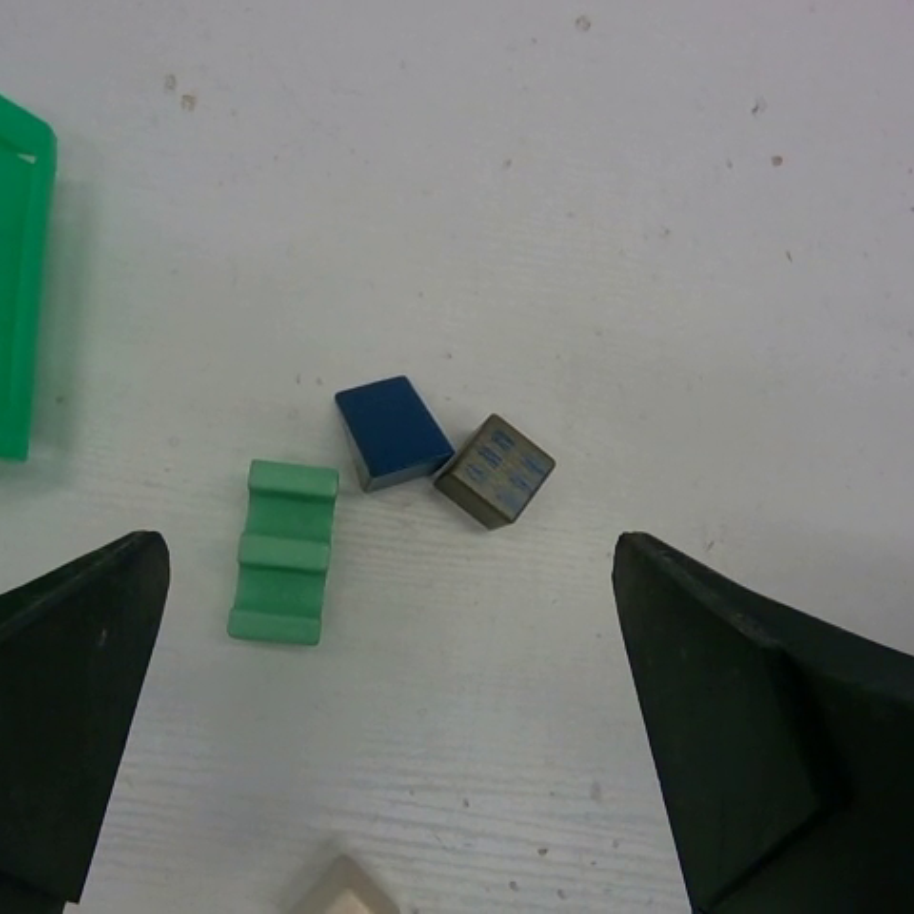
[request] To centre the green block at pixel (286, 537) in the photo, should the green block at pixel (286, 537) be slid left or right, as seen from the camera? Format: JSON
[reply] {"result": "right"}
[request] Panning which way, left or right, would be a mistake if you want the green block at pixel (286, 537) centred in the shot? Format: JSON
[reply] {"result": "right"}
